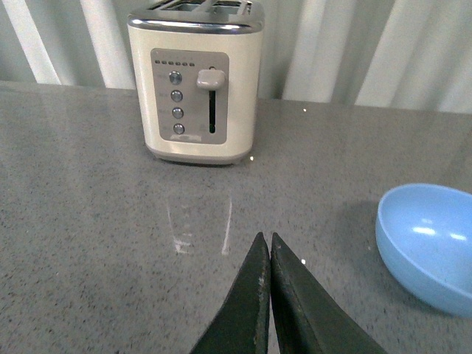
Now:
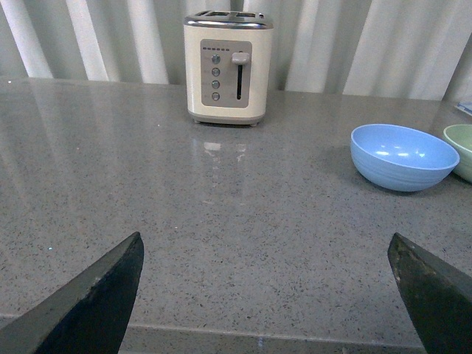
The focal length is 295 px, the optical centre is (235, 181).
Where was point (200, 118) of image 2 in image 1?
[160, 155]
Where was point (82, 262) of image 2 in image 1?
out of view
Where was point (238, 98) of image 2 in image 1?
[211, 131]
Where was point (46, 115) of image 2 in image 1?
out of view
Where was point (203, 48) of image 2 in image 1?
[155, 61]
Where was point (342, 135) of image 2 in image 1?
[357, 179]
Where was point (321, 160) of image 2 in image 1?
[329, 234]
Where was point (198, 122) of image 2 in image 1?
[160, 159]
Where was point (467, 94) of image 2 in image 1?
out of view
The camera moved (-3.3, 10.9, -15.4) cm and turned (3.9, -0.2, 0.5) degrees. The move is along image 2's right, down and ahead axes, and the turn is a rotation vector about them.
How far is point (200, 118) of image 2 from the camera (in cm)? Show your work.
Match in image 1: (160, 155)
Lens distortion: small
Corrected for the turn = (160, 155) rotated by (-3.9, 0.2, -0.5) degrees = (161, 176)
Parallax in y = 176 - 118 = 58 px
Pixels from centre = 176 - 181 = -5 px
Depth = (focal length * move down - pixels from centre * move ahead) / parallax = (295 * 10.9 - (-5) * (-15.4)) / 58 = (3215.5 - 77) / 58 = 3138.5 / 58 = 54.1 cm
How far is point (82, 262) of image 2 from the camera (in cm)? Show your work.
Match in image 1: out of view, so can't triangulate
Estimated depth ≈ 27.5 cm
